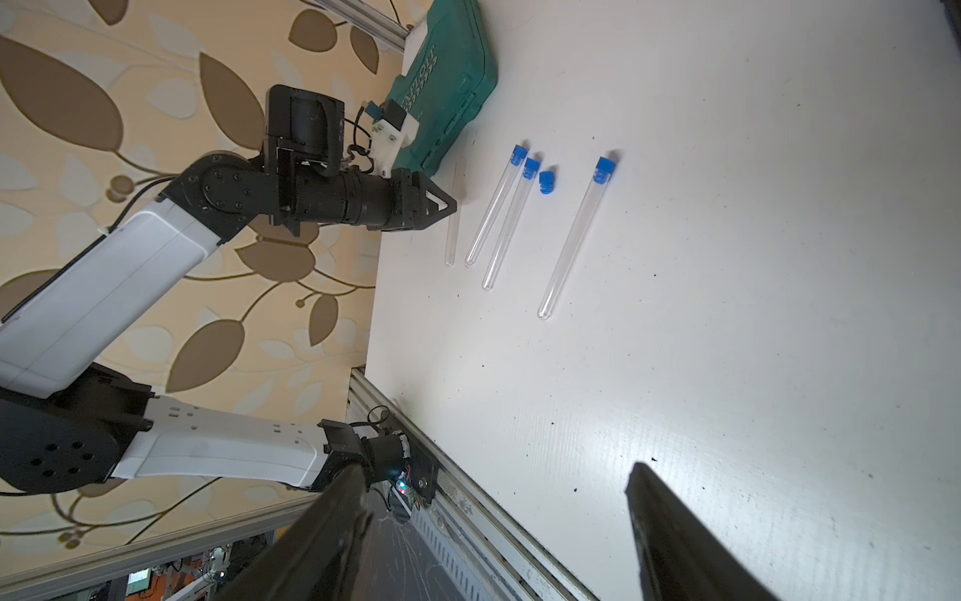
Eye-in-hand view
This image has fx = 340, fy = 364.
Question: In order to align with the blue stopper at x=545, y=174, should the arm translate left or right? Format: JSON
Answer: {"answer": "right"}

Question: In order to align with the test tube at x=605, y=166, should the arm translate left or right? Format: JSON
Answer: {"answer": "right"}

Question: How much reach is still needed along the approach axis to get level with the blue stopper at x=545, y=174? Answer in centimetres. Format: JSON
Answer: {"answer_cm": 32.1}

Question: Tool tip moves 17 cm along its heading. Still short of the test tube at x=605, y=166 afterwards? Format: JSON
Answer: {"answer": true}

